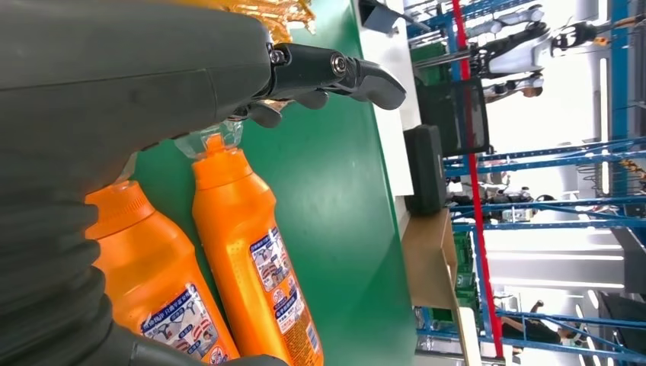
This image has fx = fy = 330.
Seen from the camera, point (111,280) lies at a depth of 7.7 in.
